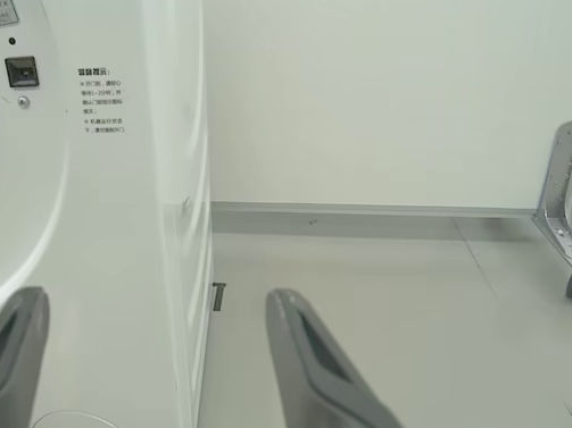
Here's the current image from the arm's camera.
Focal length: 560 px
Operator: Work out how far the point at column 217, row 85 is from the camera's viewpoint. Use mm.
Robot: 976 millimetres or so.
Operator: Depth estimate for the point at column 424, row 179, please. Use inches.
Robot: It's about 41.8 inches away.
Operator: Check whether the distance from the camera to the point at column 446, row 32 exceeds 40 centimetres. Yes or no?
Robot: yes
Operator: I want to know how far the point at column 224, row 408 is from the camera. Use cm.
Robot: 69.3 centimetres.
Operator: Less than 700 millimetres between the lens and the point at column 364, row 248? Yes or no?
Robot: no
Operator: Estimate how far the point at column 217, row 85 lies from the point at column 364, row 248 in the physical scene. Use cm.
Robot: Looks like 40.0 centimetres.
